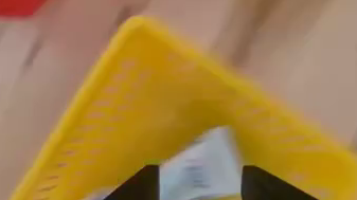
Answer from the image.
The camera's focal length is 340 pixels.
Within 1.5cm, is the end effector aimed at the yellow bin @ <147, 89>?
Nope.

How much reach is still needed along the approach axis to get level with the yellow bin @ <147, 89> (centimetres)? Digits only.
7.6

